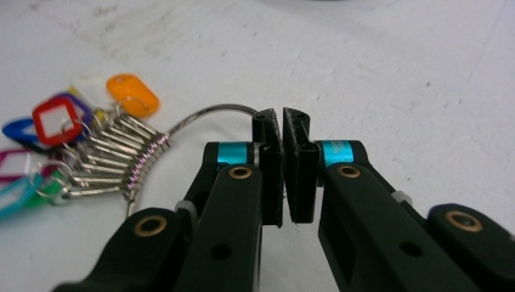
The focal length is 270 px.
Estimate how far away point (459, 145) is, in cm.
14.6
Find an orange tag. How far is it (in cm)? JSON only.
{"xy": [129, 91], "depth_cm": 17.5}
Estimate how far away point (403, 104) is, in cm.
16.4
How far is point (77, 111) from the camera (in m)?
0.153
